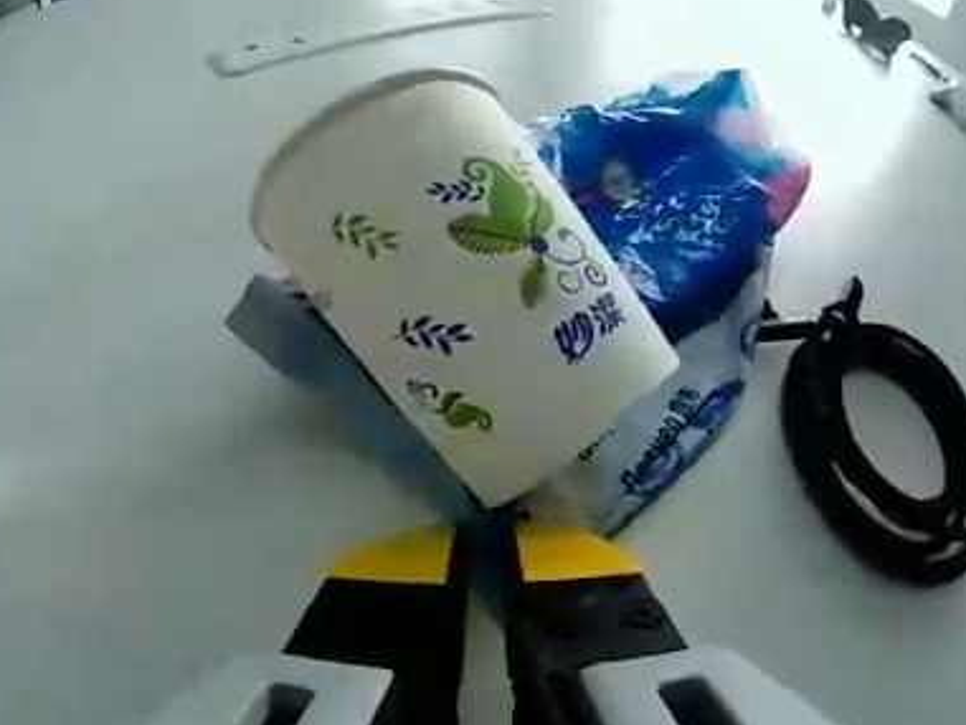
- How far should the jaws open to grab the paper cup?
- 5.4 cm
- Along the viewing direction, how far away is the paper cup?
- 9.8 cm
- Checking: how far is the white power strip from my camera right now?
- 33.9 cm
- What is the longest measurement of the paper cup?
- 8.4 cm
